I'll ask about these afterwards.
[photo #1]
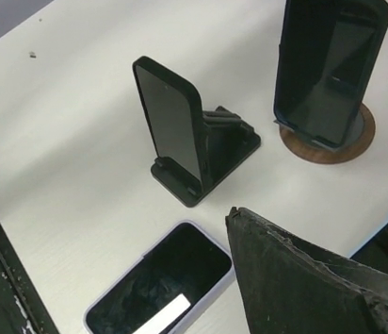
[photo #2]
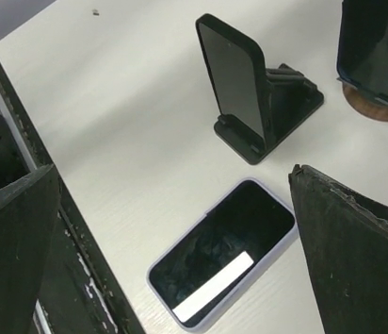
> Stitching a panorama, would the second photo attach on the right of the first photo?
no
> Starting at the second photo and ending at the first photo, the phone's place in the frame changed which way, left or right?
left
